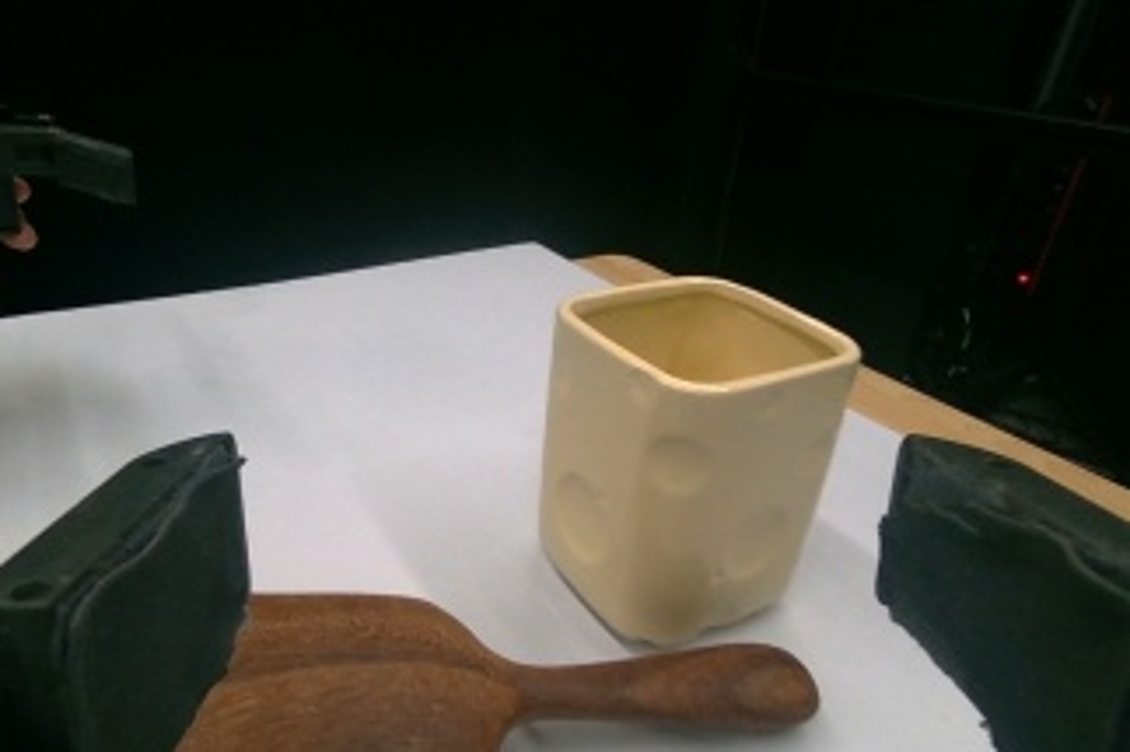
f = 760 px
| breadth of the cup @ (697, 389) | 98 millimeters |
